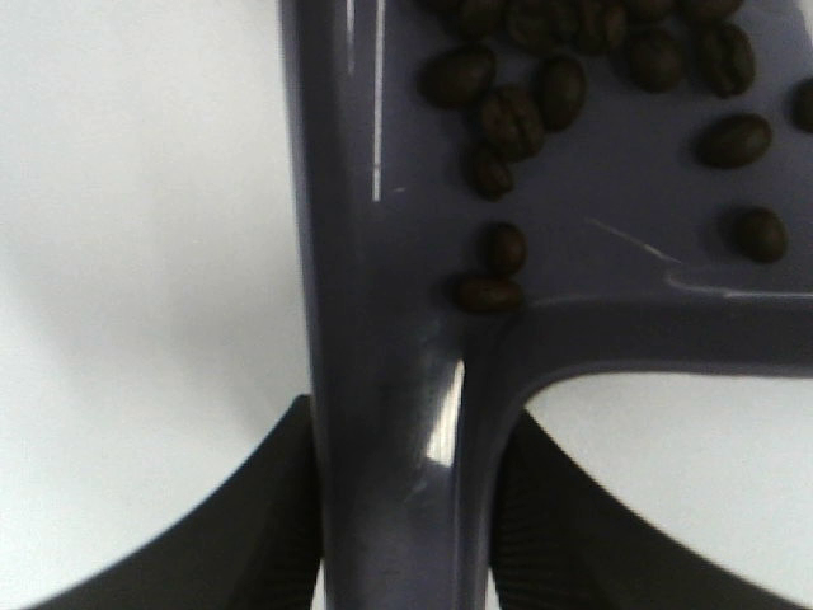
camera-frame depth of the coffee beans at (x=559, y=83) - 11 cm
